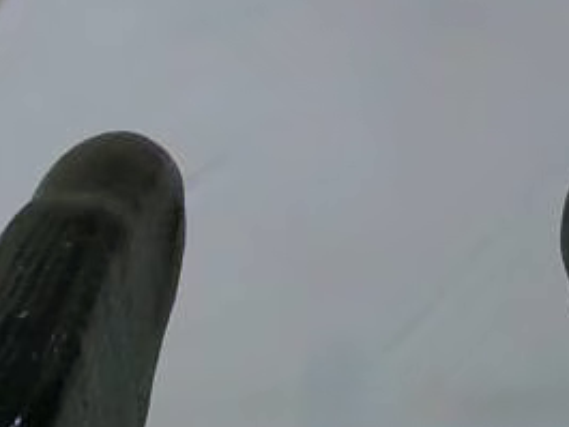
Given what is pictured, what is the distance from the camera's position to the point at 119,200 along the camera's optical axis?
8.3 centimetres

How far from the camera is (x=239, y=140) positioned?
1.277ft

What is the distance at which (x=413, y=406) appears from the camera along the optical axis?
25.6 cm

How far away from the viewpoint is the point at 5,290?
0.07 m

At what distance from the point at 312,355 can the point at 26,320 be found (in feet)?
0.69

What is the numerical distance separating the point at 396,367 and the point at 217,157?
141mm

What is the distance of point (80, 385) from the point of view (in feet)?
0.22

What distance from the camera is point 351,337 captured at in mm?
279

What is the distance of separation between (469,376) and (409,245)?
0.07m

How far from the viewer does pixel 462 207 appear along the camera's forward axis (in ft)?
1.15

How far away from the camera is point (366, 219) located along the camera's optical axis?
339 mm

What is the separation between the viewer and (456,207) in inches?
13.84

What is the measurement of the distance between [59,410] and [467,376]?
0.22 meters

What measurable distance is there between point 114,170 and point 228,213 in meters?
0.24

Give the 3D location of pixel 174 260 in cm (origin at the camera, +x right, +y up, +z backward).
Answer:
(-1.3, -0.5, -10.4)

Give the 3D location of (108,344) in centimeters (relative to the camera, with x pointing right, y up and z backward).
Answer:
(-1.4, -1.1, -7.4)

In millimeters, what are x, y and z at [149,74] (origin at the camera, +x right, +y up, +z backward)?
(-70, 73, -451)
